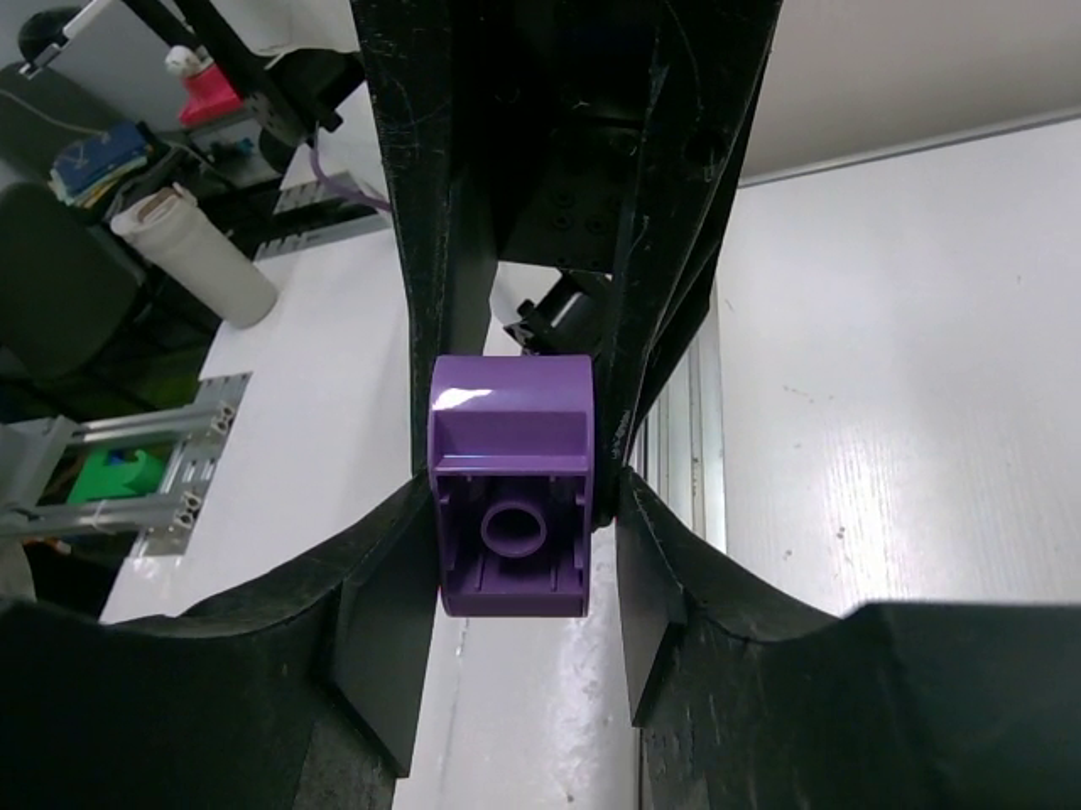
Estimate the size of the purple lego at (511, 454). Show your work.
Physical span ~ 5.4 cm
Edges: (511, 358), (511, 615)
Span in the image = 615 - 358 = 257 px
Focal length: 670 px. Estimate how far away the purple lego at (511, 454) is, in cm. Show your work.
Depth = focal length * physical span / span in the image = 670 * 5.4 / 257 = 14.1 cm
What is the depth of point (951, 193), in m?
0.610
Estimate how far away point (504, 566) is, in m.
0.141
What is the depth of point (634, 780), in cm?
8.4
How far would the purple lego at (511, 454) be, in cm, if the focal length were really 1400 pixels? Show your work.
Depth = focal length * physical span / span in the image = 1400 * 5.4 / 257 = 29.4 cm
